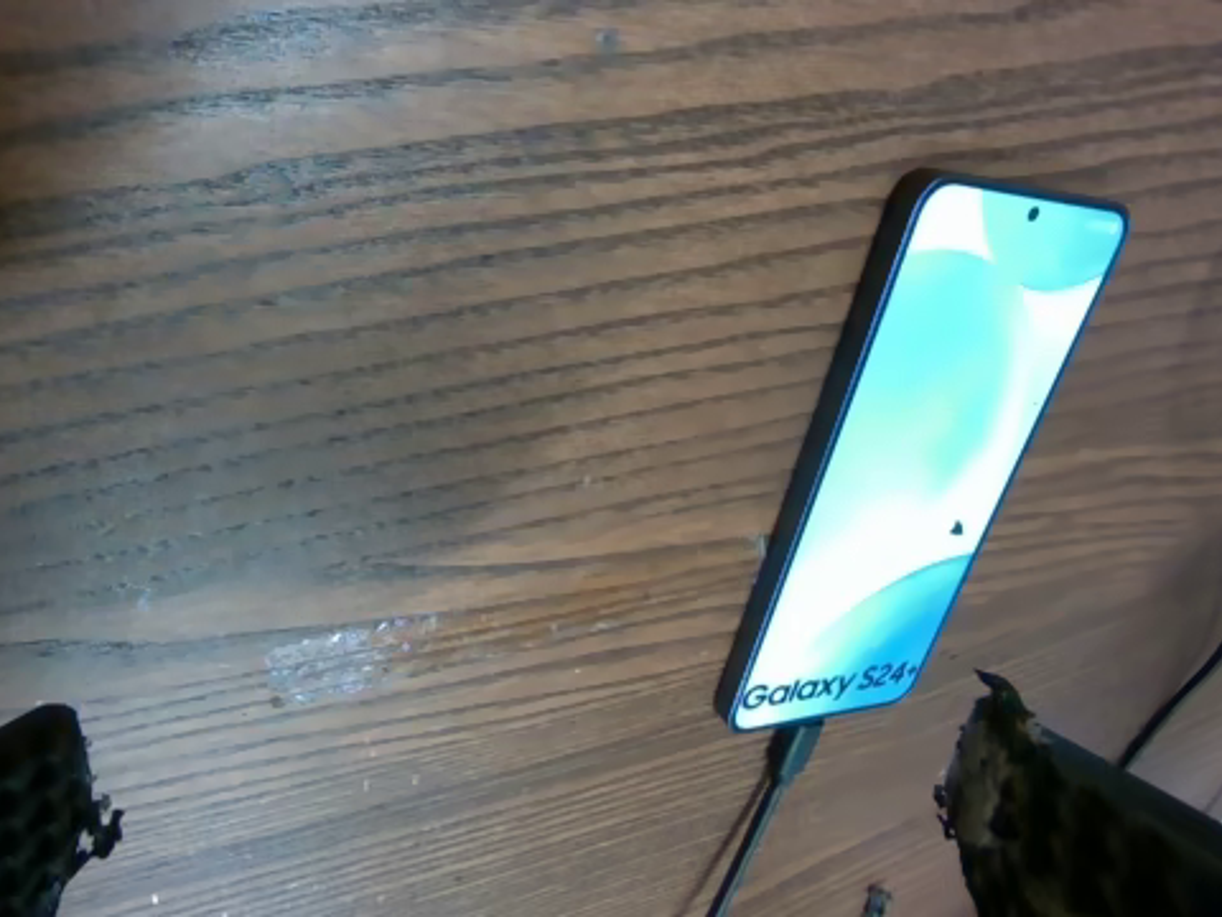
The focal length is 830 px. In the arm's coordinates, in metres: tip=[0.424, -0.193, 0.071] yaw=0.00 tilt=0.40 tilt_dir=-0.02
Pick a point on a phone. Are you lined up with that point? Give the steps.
Phone: at (994, 253)
Going straight down, the gripper lands at: (333, 469)
Gap right in the picture ≈ 0.154 m
Gap up in the picture ≈ 0.032 m
Picture right, in the arm's axes = (cos(yaw), sin(yaw)) = (cos(0.00), sin(0.00)) = (1.000, 0.000)
Picture up, in the arm's axes = (-sin(yaw), cos(yaw)) = (0.000, 1.000)
Move = gap right × picture right + gap up × picture up = 0.154 × (1.000, 0.000) + 0.032 × (0.000, 1.000) = (0.154, 0.032) m
Goal = tip + move = (0.424, -0.193) + (0.154, 0.032) = (0.578, -0.161) m
Distance to move = √(0.154² + 0.032²) = 0.157 m
Lined up (within 0.02 m)? 0.157 ≥ 0.02, so no
